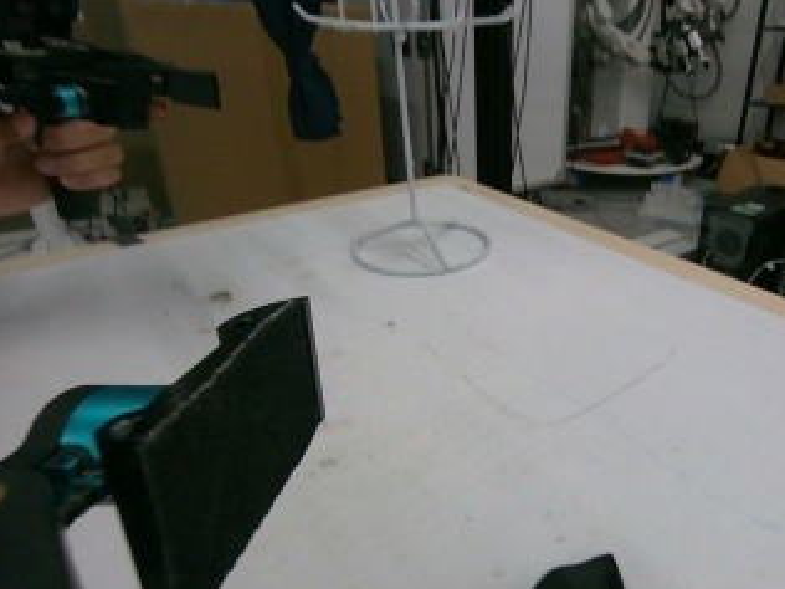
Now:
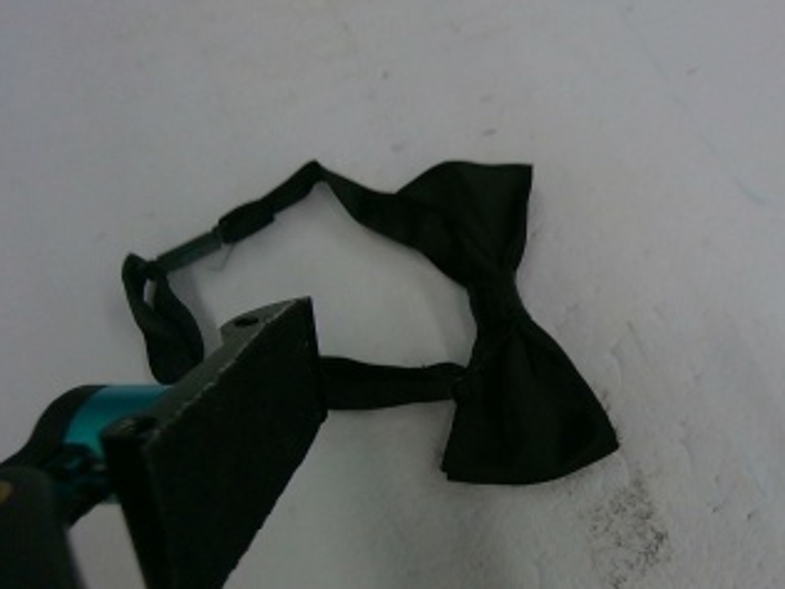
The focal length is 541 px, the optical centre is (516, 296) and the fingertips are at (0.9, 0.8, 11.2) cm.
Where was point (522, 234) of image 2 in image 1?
out of view
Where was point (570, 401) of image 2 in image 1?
out of view
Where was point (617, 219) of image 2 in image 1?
[687, 576]
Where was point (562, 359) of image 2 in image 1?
out of view
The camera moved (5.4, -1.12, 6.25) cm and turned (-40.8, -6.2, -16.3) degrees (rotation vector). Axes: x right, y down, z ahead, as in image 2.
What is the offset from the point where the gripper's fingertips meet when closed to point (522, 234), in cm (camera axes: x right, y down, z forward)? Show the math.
Same point in image 1: out of view, so can't triangulate
Estimated depth ≈ 16.5 cm
Right of the camera = (x - centre x) * depth / focal length = (522 - 516) * 16.5 / 541 = 0.2 cm
Down from the camera = (y - centre y) * depth / focal length = (234 - 296) * 16.5 / 541 = -1.9 cm
From the fingertips = (right, down, depth) - fingertips = (0.2, -1.9, 16.5) - (0.9, 0.8, 11.2) = (-0.7, -2.7, 5.3) cm
Would the fingertips close on that exact spot? no
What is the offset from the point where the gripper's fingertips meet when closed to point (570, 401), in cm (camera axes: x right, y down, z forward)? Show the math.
Same point in image 1: out of view, so can't triangulate
Estimated depth ≈ 14.8 cm
Right of the camera = (x - centre x) * depth / focal length = (570 - 516) * 14.8 / 541 = 1.5 cm
Down from the camera = (y - centre y) * depth / focal length = (401 - 296) * 14.8 / 541 = 2.9 cm
From the fingertips = (right, down, depth) - fingertips = (1.5, 2.9, 14.8) - (0.9, 0.8, 11.2) = (0.6, 2.1, 3.6) cm
Would the fingertips close on that exact spot? no
